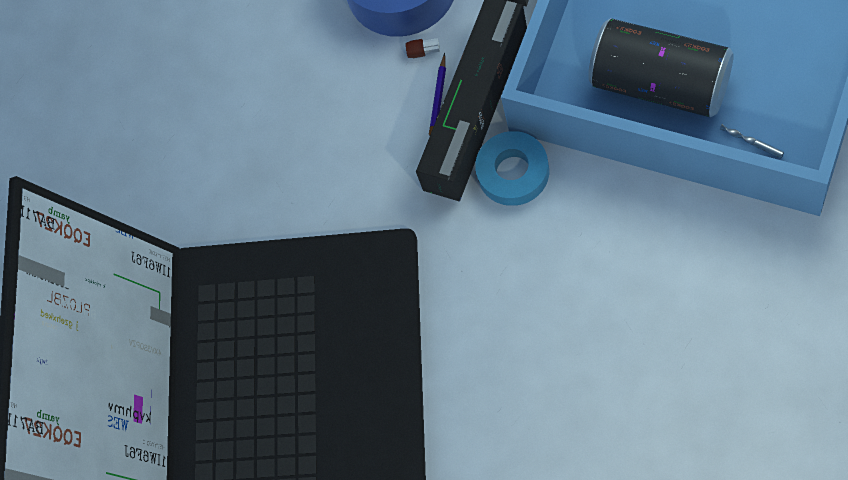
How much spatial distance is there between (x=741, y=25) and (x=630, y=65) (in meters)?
0.14

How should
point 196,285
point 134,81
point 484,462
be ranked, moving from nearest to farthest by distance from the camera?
point 484,462 < point 196,285 < point 134,81

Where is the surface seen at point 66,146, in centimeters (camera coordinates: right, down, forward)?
(-35.7, -9.3, 156.6)

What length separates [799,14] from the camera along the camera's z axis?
4.909ft

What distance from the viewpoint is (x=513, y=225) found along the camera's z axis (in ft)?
4.81

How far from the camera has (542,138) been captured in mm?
1487

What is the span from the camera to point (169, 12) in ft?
5.26

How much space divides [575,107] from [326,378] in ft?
1.09

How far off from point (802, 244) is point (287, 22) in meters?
0.55

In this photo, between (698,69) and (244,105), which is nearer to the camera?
(698,69)

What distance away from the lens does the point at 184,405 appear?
143.7 centimetres

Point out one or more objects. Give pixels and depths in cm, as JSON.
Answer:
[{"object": "box", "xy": [472, 99], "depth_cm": 146.5}, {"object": "pencil", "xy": [438, 93], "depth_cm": 151.8}]

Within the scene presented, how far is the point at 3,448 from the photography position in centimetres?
124.7

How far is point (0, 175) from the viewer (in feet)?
5.14

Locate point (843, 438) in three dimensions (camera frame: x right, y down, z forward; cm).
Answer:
(36.1, 17.1, 135.1)

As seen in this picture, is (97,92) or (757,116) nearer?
(757,116)

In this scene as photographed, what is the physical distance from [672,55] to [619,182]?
5.03 inches

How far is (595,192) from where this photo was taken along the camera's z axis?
1.47 meters
